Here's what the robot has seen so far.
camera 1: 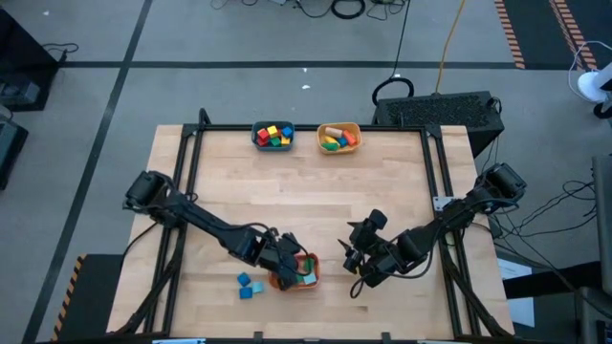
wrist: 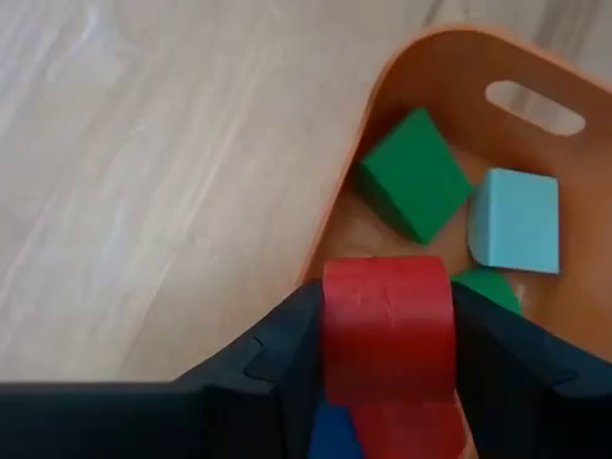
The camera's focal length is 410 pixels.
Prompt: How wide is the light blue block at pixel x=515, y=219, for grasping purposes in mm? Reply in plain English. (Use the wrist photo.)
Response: About 33 mm, judging by the image.

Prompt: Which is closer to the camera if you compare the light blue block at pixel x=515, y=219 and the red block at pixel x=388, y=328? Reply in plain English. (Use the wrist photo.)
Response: That would be the red block.

